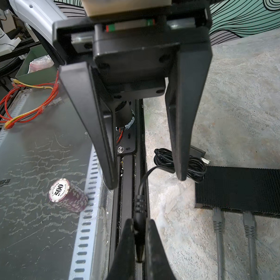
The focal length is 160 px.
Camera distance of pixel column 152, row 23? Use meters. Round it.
0.09 meters.
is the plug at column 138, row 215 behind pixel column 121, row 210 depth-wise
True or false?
False.
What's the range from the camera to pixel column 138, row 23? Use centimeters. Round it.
9 centimeters.
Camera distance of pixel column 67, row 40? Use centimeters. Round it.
10 centimeters.
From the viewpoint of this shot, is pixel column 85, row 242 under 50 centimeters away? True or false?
True.
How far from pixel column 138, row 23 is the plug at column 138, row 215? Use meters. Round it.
0.11 meters.
